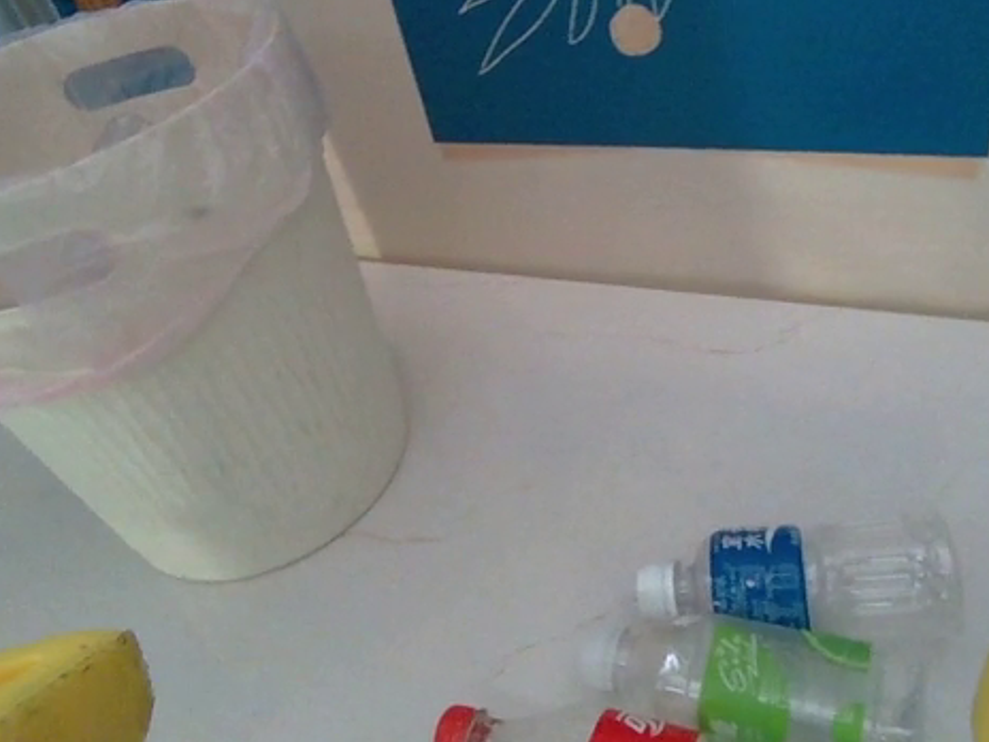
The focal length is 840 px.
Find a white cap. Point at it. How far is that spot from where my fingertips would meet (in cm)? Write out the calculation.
Where the fingertips would meet: pixel (560, 675), depth ≈ 9.4 cm
White cap: pixel (602, 647), depth ≈ 42.6 cm
Ahead = object depth − fingertip depth = 42.6 − 9.4 = 33.2 cm
Right of the fingertips ≈ 2.6 cm
Down from the fingertips ≈ 10.5 cm
Straight-line distance = √(ahead² + right² + down²) = √(33.2² + 2.6² + 10.5²) = 34.9 cm
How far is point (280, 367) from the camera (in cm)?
47.4
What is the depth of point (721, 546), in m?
0.434
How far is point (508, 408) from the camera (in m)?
0.630
